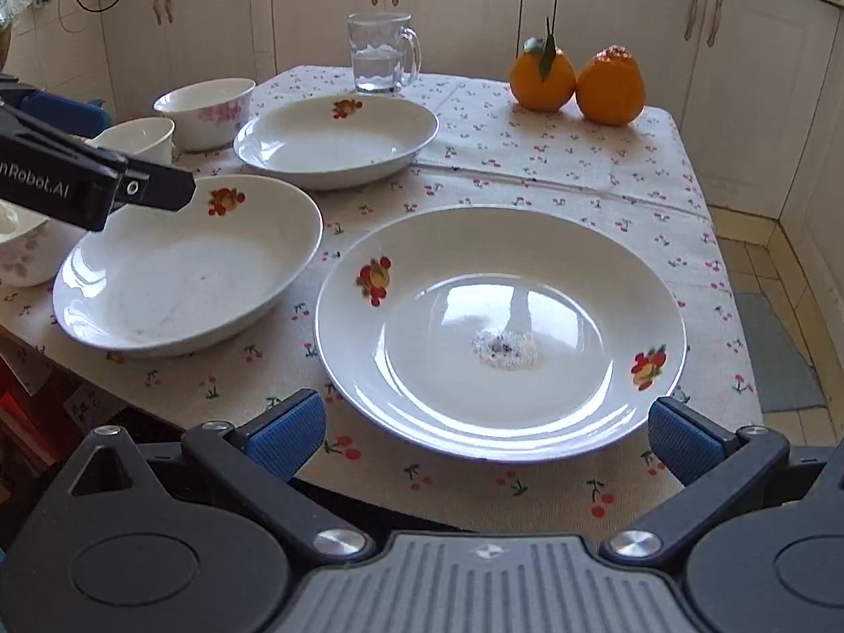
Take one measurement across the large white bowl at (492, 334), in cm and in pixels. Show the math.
Actual span ≈ 17.4 cm
Edges: (316, 314), (685, 354)
Span in pixels = sqrt((685 - 316)^2 + (354 - 314)^2) = 371 px
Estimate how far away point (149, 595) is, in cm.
4.0
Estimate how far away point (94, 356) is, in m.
0.222
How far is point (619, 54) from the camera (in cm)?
50.6
